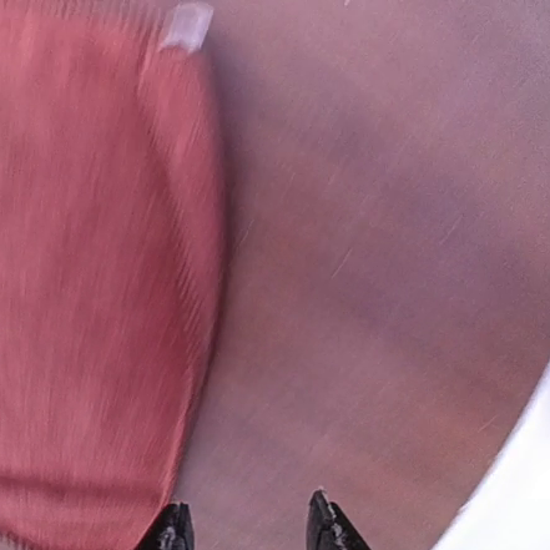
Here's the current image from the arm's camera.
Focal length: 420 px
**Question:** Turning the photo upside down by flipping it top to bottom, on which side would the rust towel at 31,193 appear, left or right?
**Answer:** Left

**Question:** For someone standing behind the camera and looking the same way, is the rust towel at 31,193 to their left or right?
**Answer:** Left

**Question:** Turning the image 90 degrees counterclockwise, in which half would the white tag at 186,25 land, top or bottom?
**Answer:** Bottom

